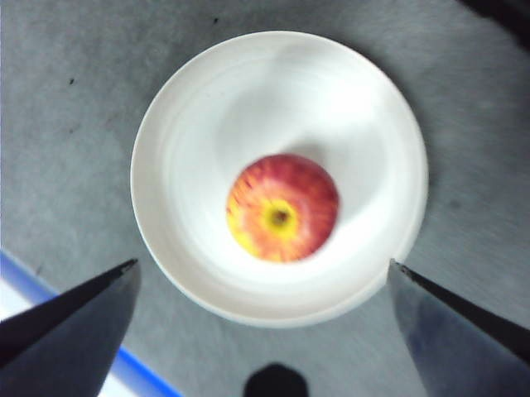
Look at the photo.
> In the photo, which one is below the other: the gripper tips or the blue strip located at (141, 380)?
The blue strip located at (141, 380).
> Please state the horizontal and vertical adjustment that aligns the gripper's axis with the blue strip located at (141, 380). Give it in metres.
Left 0.108 m; down 0.183 m.
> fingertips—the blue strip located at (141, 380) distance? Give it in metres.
Approximately 0.244 m.
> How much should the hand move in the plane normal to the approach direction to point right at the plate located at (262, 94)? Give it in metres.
Left 0.006 m; up 0.045 m.
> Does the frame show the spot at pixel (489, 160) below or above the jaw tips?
Above.
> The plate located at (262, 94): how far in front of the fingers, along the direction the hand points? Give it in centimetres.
Approximately 16.0 cm.
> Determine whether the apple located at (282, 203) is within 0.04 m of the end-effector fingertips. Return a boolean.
False
